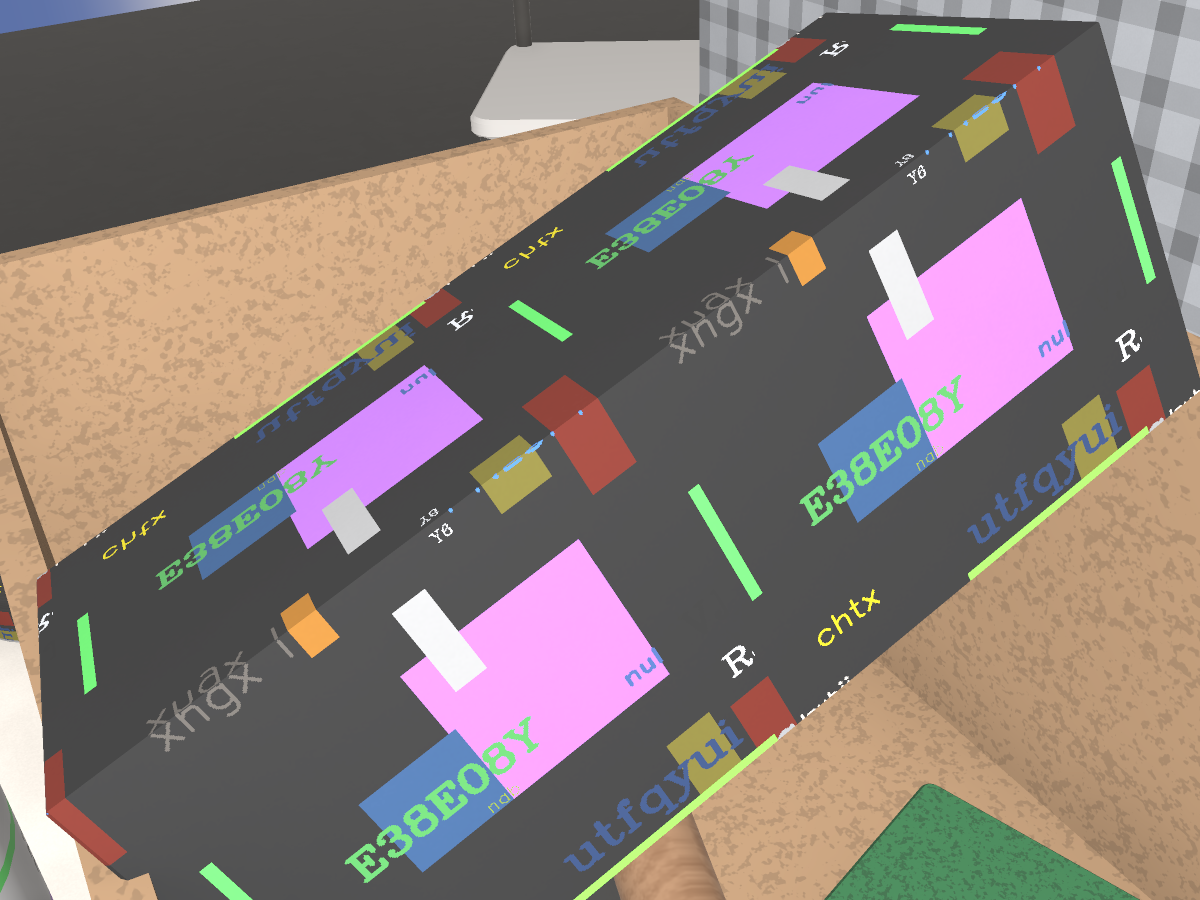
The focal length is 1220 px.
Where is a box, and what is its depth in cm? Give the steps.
Location: (626, 485)
Opposite edges: (118, 876), (1134, 148)
Apparent span = sqrt((1134 - 118)^2 + (876 - 148)^2) = 1250 px
Actual span: about 19.7 cm
Depth = focal length * actual span / apparent span = 1220 * 19.7 / 1250 = 19.2 cm
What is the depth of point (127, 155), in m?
3.108
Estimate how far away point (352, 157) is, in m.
3.029
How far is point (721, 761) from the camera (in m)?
0.214
